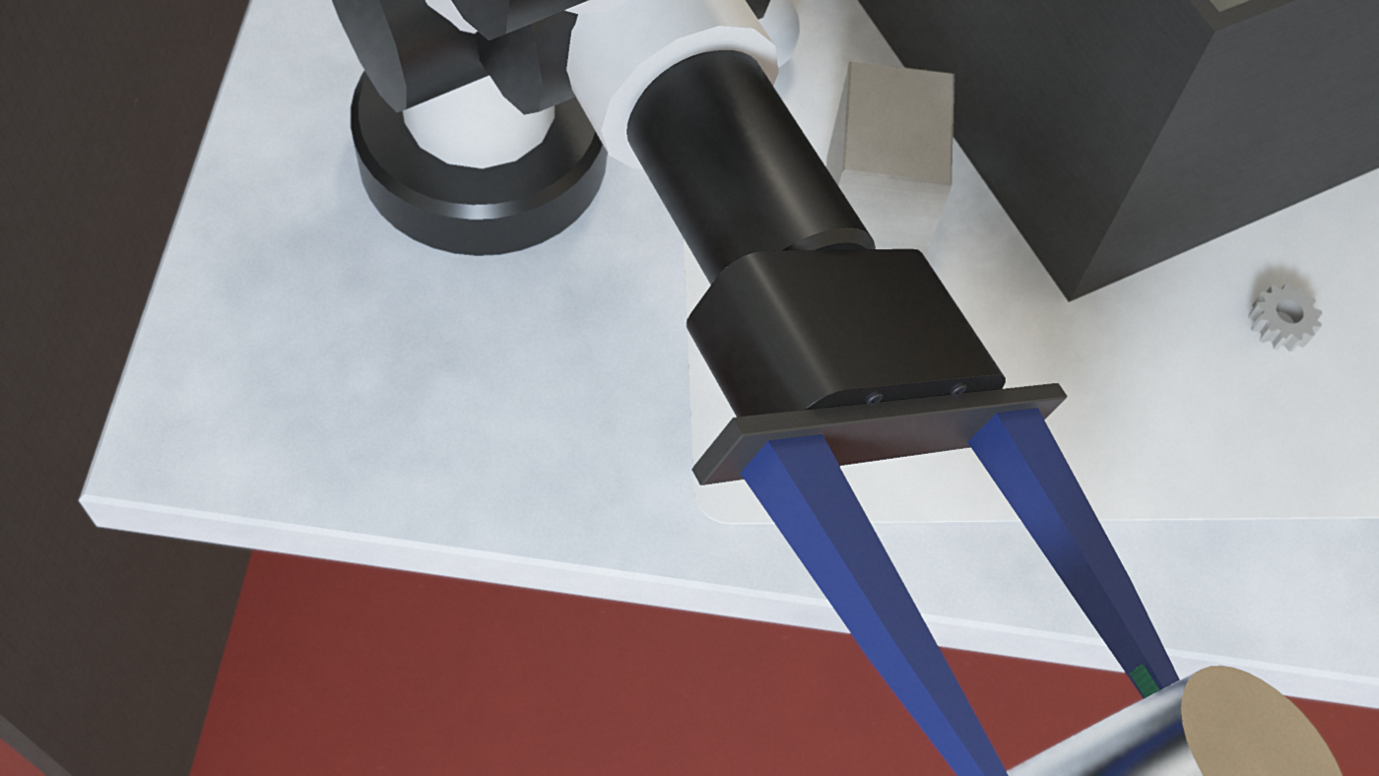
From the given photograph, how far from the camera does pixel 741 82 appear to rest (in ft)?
1.53

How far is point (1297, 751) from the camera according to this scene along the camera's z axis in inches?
14.12

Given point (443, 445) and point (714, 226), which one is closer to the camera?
point (714, 226)

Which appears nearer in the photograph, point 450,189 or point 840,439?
point 840,439

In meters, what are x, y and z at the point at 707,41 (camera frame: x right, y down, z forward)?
(0.006, -0.105, 0.470)

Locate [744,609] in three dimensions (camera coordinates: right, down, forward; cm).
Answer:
(2.1, 8.5, 59.8)

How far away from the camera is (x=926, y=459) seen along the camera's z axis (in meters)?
0.61

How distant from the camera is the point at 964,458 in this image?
61.5cm

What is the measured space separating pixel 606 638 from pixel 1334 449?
2.588 feet

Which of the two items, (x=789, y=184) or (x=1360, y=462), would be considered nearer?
(x=789, y=184)

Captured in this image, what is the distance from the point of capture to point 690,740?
4.206ft

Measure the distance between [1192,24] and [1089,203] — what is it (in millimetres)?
108

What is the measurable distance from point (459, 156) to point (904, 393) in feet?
0.86

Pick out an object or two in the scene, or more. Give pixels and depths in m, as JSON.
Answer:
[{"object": "block", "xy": [894, 151], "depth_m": 0.601}]

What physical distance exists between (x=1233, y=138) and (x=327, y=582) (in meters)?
0.94

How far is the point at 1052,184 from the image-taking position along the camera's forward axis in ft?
2.06

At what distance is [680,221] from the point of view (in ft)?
1.53

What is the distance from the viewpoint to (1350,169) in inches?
26.75
